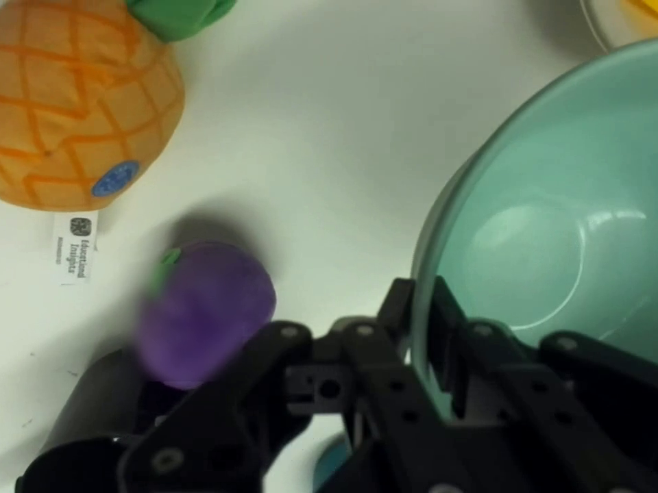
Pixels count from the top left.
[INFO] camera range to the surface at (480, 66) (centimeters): 27.0
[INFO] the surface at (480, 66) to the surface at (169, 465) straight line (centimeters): 25.3
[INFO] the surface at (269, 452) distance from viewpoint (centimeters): 9.9
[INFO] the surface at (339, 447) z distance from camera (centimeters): 12.5
